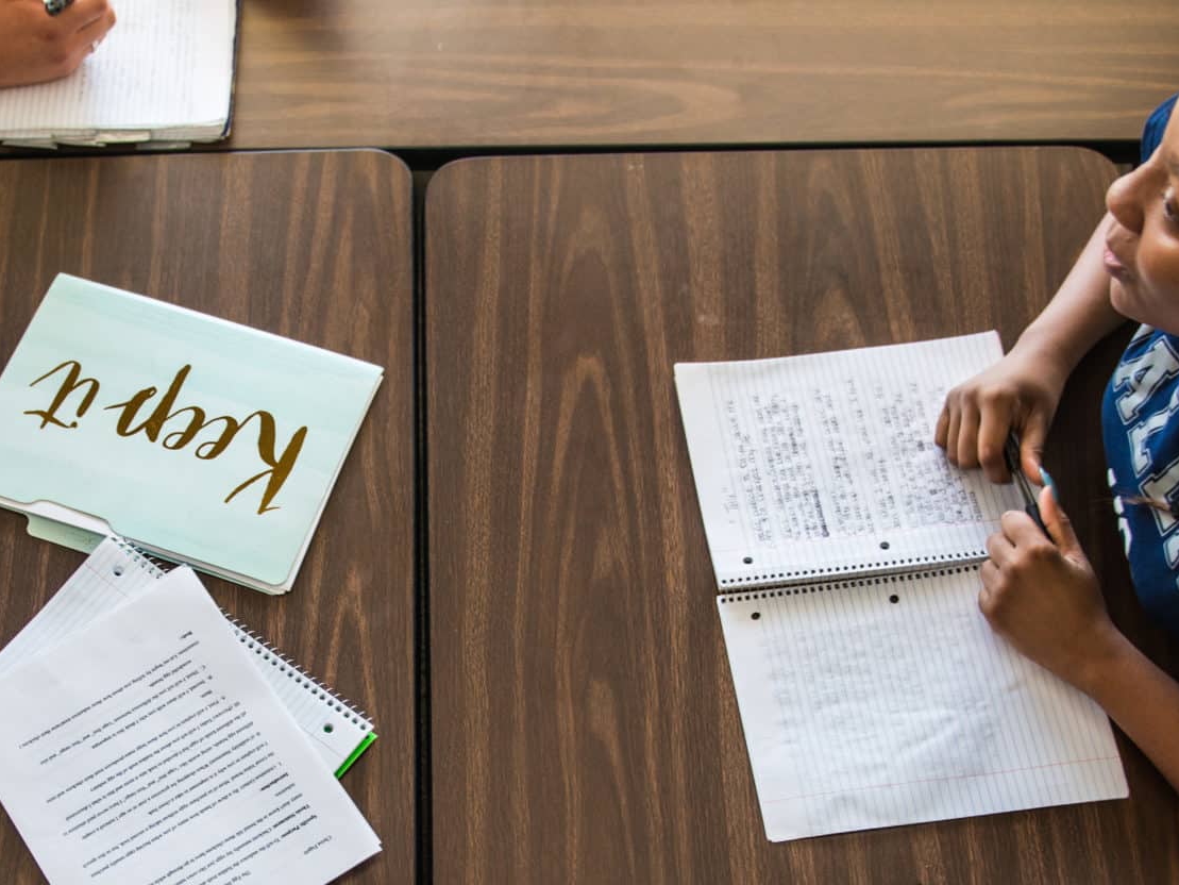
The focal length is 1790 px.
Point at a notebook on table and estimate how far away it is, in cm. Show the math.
Location: (873, 600)
Endpoints: (775, 361), (960, 813)
Span in pixels = √((960 − 775)² + (813 − 361)²) = 488 px
Physical span ≈ 36.6 cm
Depth = focal length × physical span / span in pixels = 1790 × 36.6 / 488 = 134.2 cm
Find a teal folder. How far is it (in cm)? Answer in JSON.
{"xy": [168, 434], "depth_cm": 141.9}
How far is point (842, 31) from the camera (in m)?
1.65
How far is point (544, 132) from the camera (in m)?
1.59
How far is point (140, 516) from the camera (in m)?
1.38
